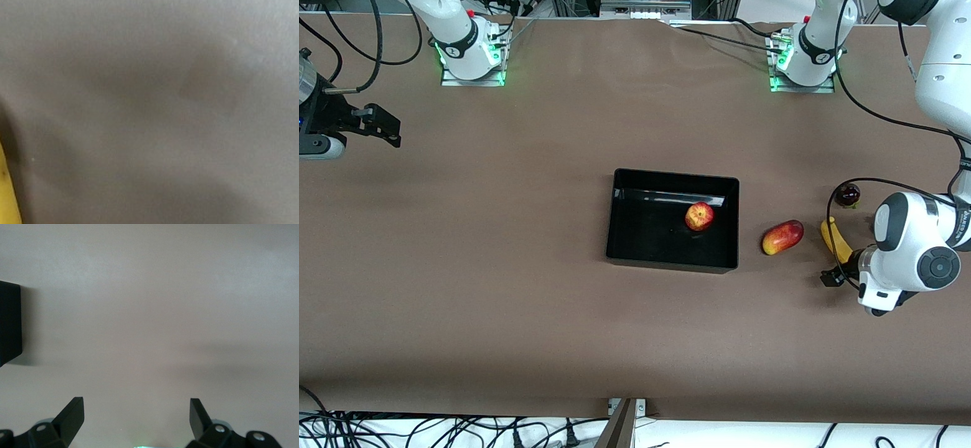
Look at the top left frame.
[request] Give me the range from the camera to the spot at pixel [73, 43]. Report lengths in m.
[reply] About 0.179 meters from the camera.
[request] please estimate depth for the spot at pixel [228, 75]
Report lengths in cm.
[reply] Its depth is about 17.9 centimeters.
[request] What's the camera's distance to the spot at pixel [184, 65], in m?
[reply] Close to 0.179 meters.
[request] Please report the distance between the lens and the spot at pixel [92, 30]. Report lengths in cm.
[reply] That's 17.7 centimeters.
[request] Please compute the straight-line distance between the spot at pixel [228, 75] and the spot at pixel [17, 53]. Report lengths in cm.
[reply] My estimate is 8.6 centimeters.
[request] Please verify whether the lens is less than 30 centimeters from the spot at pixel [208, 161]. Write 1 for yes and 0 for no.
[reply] 1
